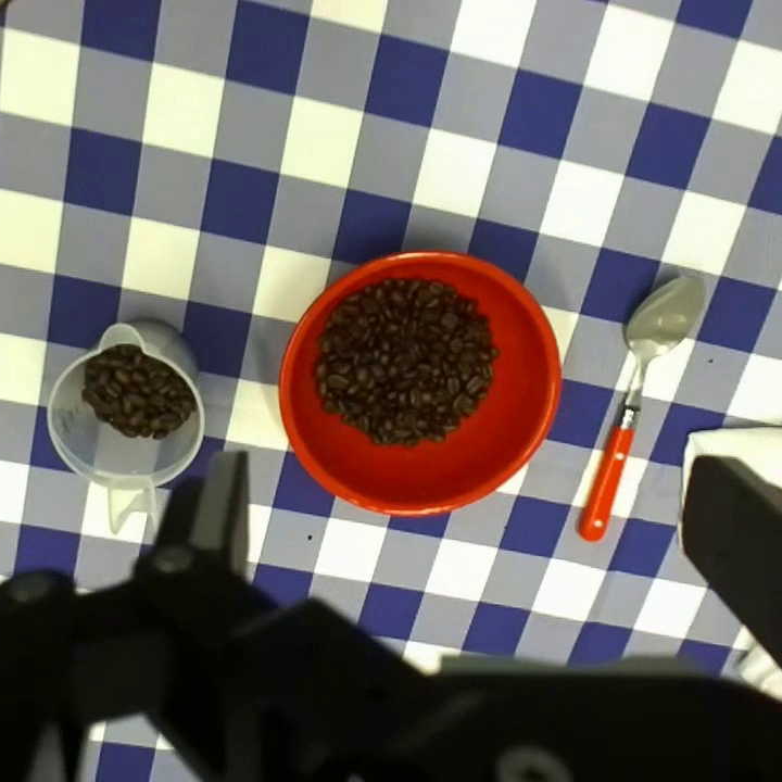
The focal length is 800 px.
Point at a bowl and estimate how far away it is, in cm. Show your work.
Position in the image: (410, 487)
Opposite edges: (278, 396), (560, 370)
Size in the image = √((560 - 278)² + (396 - 370)²) = 283 px
True size ≈ 16.1 cm
Distance = focal length × true size / size in the image = 800 × 16.1 / 283 = 45.5 cm
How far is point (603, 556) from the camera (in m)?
0.564
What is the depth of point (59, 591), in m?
0.105
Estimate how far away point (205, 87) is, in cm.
44.7
